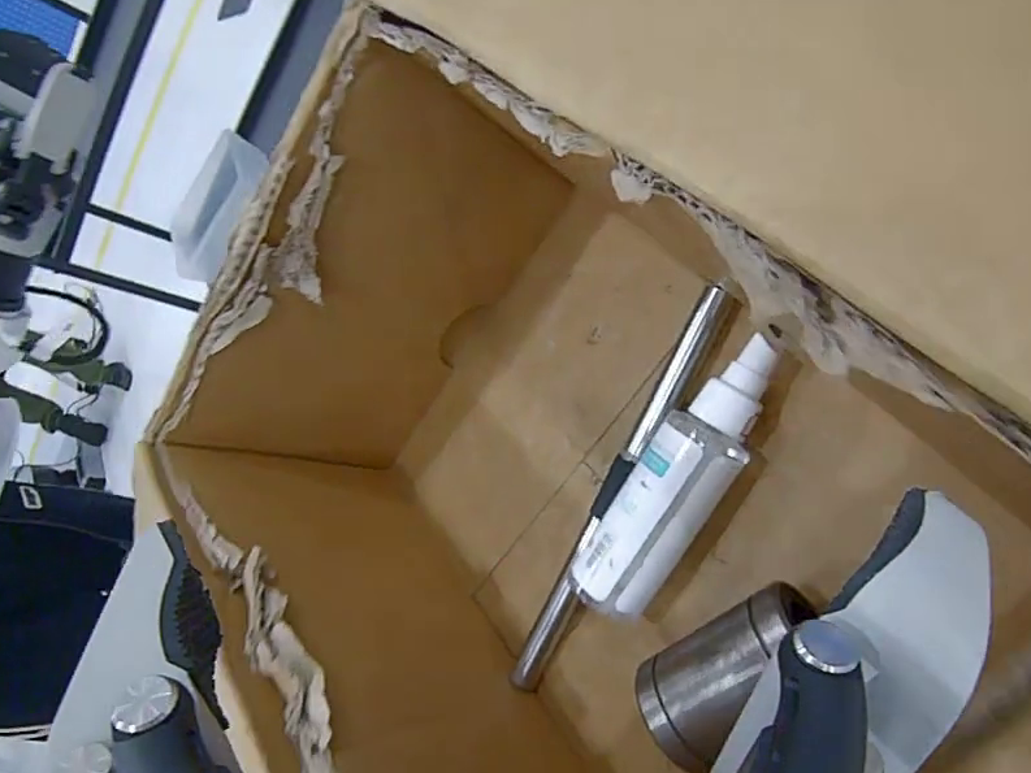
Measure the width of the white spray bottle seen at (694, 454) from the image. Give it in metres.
0.04 metres
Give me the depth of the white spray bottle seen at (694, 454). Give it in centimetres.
26 centimetres
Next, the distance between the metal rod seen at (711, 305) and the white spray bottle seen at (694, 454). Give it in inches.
3 inches
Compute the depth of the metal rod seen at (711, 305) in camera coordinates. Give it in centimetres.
29 centimetres
